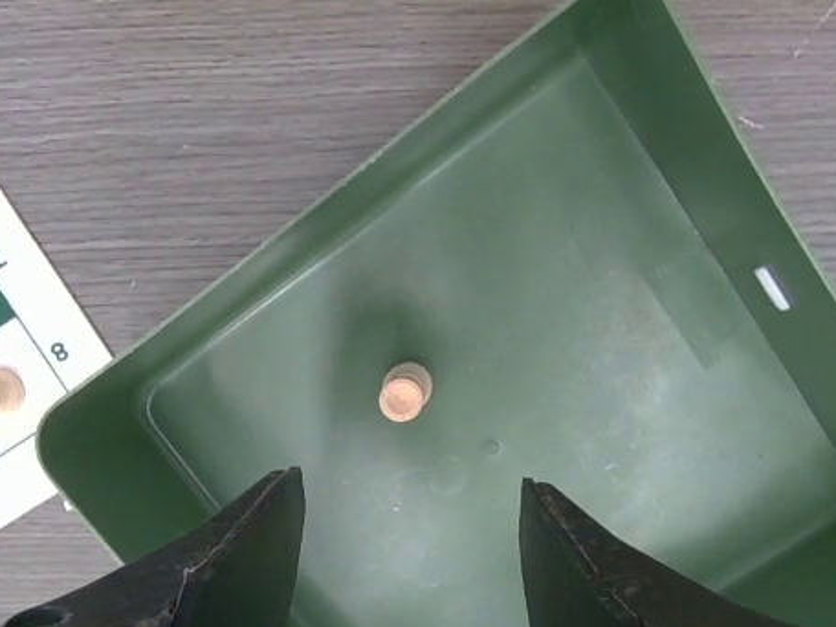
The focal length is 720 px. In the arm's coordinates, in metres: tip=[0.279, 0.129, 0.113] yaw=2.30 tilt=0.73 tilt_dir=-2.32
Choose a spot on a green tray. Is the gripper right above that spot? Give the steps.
Green tray: pixel (571, 241)
Going straight down, the gripper lands at: (434, 419)
Error right in the picture ≈ 0.043 m
Error up in the picture ≈ 0.061 m
Picture right, in the arm's axes = (cos(yaw), sin(yaw)) = (cos(2.30), sin(2.30)) = (-0.666, 0.746)
Picture up, in the arm's axes = (-sin(yaw), cos(yaw)) = (-0.746, -0.666)
Move = error right × picture right + error up × picture up = 0.043 × (-0.666, 0.746) + 0.061 × (-0.746, -0.666) = (-0.074, -0.009) m
Goal = tip + move = (0.279, 0.129) + (-0.074, -0.009) = (0.205, 0.120) m
Distance to move = √((-0.074)² + (-0.009)²) = 0.075 m
Lined up (within 0.02 m)? 0.075 ≥ 0.02, so no
